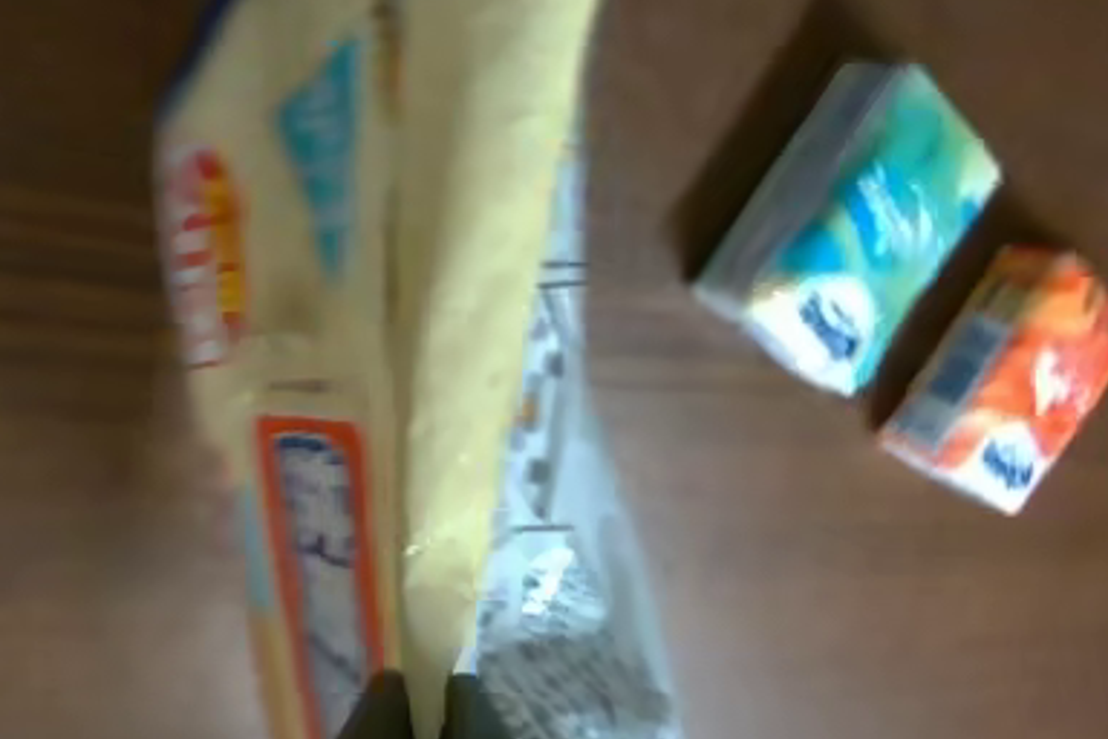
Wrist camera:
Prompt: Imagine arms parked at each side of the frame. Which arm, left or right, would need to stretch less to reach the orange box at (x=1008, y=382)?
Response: right

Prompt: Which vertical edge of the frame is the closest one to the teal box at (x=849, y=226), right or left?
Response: right

